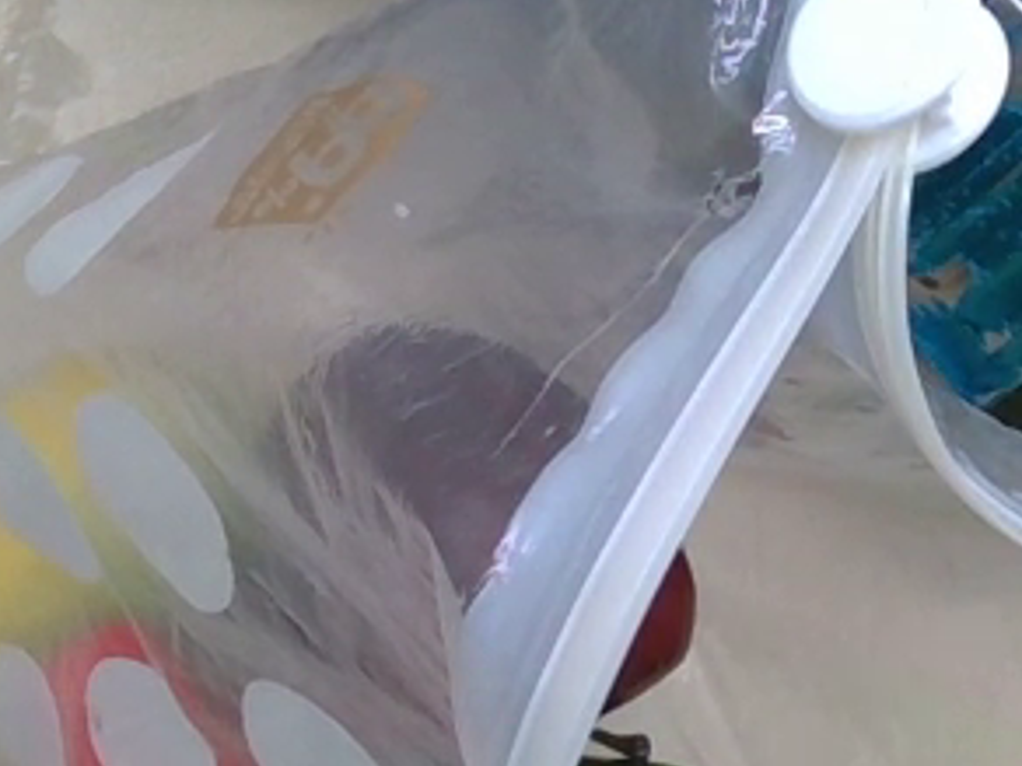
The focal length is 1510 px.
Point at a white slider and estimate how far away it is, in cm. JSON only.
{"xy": [894, 40], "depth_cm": 11.5}
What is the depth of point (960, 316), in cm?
32.0
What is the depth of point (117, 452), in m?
0.194
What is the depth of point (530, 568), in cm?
12.4
